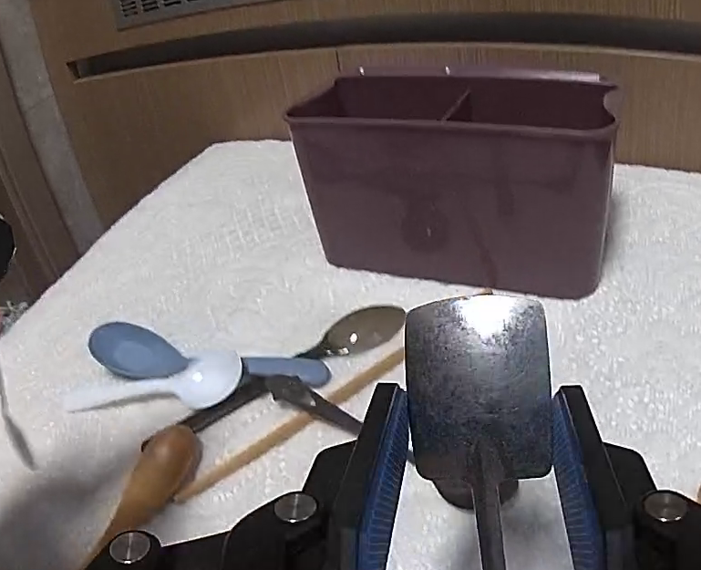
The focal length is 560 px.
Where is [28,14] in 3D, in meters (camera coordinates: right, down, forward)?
(-0.485, -0.362, 0.640)

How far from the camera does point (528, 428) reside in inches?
4.45

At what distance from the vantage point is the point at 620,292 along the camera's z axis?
0.293 meters

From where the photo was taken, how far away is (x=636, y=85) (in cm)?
36.8

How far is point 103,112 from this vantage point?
2.250 feet

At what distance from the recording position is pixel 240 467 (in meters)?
0.258

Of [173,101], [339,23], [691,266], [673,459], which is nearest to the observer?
[673,459]

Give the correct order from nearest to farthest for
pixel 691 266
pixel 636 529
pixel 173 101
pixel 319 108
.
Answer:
pixel 636 529 → pixel 691 266 → pixel 319 108 → pixel 173 101

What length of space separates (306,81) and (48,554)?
0.444 meters

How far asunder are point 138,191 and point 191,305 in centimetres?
45.1

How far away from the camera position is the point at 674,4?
315mm

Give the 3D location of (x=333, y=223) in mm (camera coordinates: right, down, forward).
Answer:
(-11, -38, 351)

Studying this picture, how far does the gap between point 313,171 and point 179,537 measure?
0.215m

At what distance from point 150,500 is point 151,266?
21.6 cm

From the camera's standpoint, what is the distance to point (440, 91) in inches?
13.18

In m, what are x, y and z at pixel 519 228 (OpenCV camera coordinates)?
(0.088, -0.030, 0.285)

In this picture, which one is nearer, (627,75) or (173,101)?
(627,75)

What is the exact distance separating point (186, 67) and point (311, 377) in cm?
43.2

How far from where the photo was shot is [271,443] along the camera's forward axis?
0.266m

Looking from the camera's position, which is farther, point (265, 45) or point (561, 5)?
point (265, 45)

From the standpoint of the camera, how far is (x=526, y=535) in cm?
20.0

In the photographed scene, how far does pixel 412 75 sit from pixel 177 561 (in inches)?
12.58
